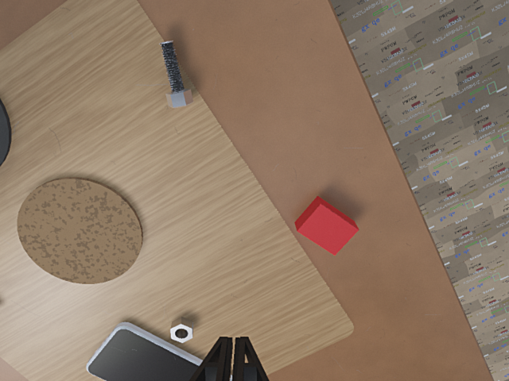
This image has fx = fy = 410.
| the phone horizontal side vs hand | Left. |
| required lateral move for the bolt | Left. |
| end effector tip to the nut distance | 24.4 centimeters. |
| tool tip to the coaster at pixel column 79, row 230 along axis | 17.2 centimeters. |
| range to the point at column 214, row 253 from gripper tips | 19.7 centimeters. |
